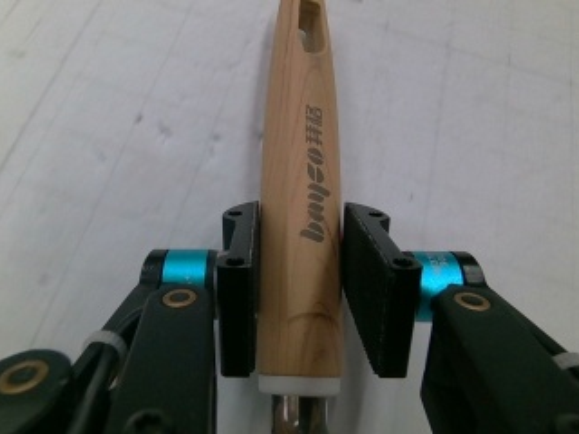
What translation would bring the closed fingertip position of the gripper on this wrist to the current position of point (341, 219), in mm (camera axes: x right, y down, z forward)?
(10, -7, -21)

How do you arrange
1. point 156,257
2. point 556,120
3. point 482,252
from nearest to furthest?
point 156,257, point 482,252, point 556,120

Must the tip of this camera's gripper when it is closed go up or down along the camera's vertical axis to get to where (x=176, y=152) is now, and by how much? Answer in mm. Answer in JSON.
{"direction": "up", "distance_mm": 28}

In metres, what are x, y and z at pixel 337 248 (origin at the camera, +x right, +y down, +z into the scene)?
(0.010, 0.007, 0.088)

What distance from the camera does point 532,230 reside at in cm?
13.1

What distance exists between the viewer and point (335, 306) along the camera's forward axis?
8.5 centimetres

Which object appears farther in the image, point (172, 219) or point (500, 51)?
point (500, 51)

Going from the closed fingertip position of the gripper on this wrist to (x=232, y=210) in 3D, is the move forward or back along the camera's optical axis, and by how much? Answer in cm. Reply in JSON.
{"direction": "back", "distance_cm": 2.3}

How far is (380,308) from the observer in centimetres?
7.2

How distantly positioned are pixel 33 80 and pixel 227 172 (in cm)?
7.1

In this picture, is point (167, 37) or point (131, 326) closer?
point (131, 326)

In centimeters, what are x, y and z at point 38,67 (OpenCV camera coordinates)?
(-8.2, -4.9, 12.3)

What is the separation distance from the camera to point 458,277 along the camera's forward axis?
76 mm

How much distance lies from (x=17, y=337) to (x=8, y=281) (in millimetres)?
15

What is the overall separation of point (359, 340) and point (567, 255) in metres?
0.079

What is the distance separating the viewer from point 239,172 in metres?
0.122

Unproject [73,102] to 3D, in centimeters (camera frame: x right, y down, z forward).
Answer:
(-6.9, -3.7, 12.1)

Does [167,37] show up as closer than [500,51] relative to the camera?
Yes

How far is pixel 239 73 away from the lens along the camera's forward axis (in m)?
0.134

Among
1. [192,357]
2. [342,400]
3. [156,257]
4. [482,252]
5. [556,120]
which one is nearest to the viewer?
[192,357]

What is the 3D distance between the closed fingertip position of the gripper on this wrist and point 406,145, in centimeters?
5.2

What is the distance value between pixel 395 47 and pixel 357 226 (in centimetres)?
9.4

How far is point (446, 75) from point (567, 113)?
0.046 m

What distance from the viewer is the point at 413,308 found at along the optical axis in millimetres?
71

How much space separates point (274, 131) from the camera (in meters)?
0.094

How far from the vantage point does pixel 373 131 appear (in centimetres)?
13.4

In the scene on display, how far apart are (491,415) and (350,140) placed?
0.315ft
